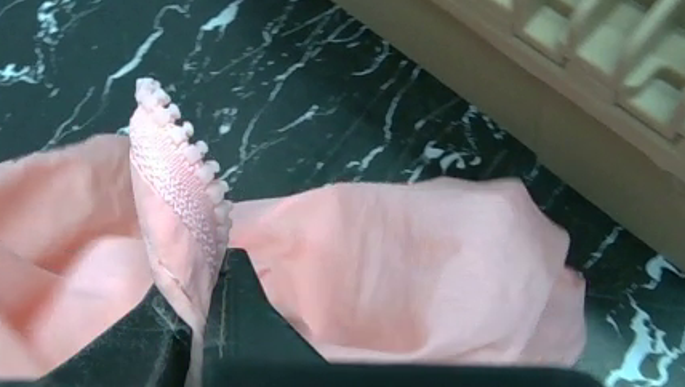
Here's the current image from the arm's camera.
please estimate depth for the surface at (666, 229) 32.6 centimeters
Estimate the distance between the camera and the surface at (218, 8). 47.1 centimeters
How far back from the lens is the surface at (125, 344)? 8.8 centimeters
How far are the surface at (181, 210) and the surface at (125, 344) from each other? 3.1 centimeters
Which one's nearer, the surface at (543, 272) or the surface at (200, 13)? the surface at (543, 272)
